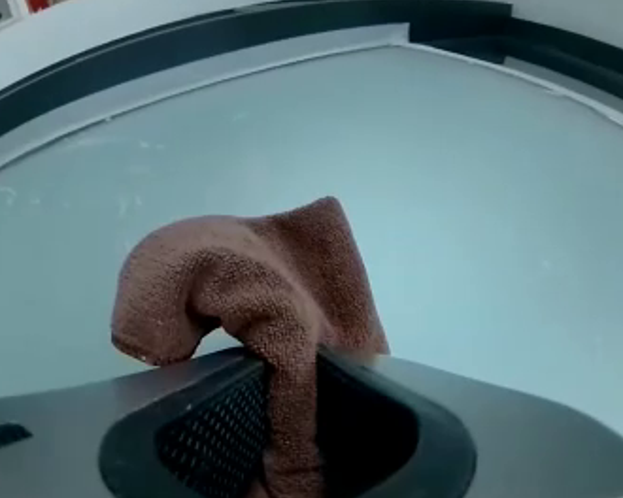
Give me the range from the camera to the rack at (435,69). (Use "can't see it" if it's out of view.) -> can't see it
Give a pixel on the cloth, and its distance along the optical axis in cm. (Use "can't see it" if it's out of view.) -> (250,280), 9.9 cm
